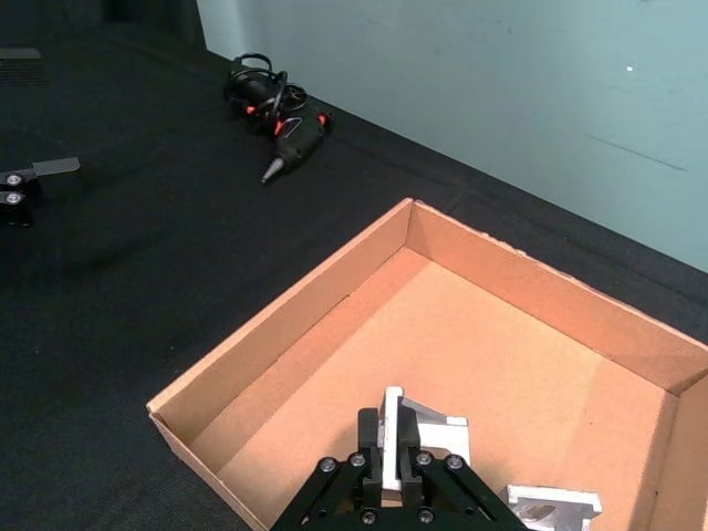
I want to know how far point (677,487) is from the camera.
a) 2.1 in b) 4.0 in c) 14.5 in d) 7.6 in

d) 7.6 in

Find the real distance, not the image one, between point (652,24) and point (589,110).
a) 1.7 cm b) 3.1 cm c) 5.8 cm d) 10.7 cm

d) 10.7 cm

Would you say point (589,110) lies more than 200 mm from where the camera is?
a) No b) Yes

b) Yes

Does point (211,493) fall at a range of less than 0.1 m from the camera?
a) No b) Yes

a) No

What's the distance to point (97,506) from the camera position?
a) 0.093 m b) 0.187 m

b) 0.187 m

